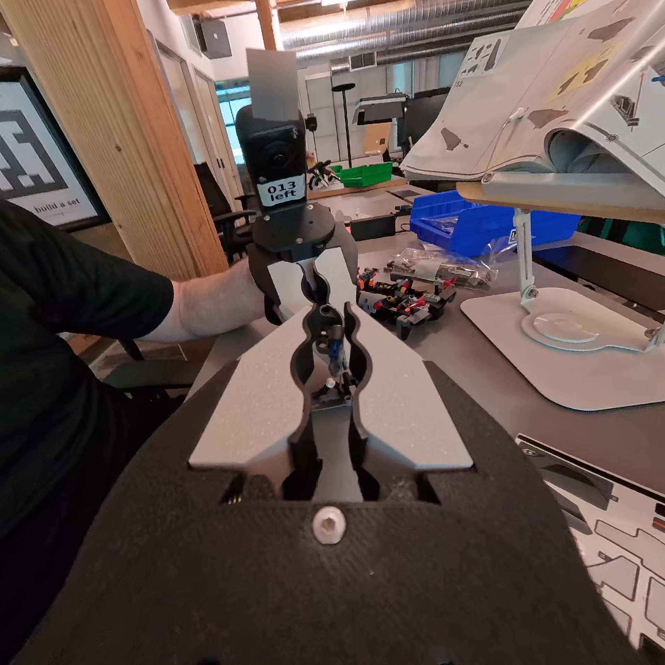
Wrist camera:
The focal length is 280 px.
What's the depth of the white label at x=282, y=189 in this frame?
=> Roughly 9.1 inches
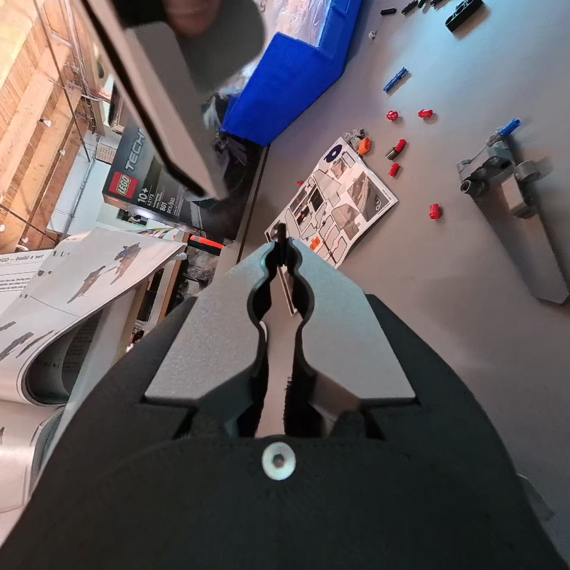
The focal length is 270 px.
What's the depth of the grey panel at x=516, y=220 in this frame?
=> Roughly 5.5 inches
